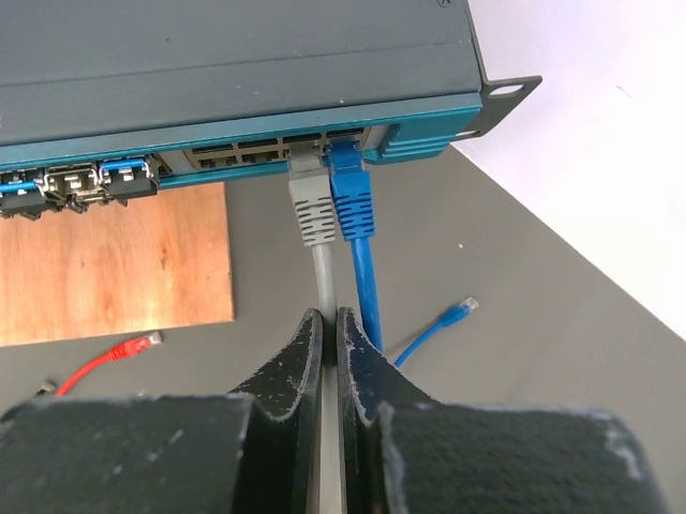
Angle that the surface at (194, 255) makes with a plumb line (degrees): 89
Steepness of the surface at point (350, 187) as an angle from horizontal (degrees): 7
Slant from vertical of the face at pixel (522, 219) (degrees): 90
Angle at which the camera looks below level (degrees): 76
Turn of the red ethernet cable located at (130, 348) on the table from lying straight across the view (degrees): 30
